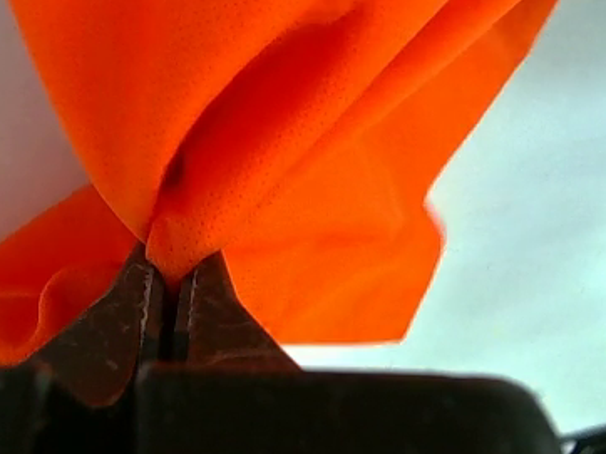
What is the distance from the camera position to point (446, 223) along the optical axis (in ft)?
0.982

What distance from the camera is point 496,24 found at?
228 mm

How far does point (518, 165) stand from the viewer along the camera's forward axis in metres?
0.291

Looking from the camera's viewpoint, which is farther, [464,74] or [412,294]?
[412,294]

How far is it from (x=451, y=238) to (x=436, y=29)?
0.127 m

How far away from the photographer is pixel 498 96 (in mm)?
254

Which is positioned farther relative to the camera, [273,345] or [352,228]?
[352,228]

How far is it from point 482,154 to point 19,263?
18.5cm

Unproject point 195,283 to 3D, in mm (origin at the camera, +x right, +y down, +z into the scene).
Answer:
(-19, 10, 113)

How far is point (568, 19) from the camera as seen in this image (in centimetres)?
24.6

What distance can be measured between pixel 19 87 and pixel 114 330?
11.7cm

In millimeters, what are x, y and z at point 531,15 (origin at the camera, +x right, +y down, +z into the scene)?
(78, -73, 235)

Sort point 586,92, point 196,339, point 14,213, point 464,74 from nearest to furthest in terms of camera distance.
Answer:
point 196,339 < point 14,213 < point 464,74 < point 586,92

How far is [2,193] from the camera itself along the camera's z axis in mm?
199

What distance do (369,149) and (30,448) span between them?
0.204 meters

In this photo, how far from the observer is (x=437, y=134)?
251 millimetres

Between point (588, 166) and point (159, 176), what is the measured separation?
0.233 meters

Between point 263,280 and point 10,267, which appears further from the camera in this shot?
point 263,280

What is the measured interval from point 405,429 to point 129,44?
137 mm

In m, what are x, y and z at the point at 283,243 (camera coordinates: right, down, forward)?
(-0.007, 0.006, 0.238)

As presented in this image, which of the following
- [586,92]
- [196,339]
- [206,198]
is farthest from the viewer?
[586,92]

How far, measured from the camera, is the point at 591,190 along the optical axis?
0.325m

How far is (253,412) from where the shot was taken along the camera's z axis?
0.110ft
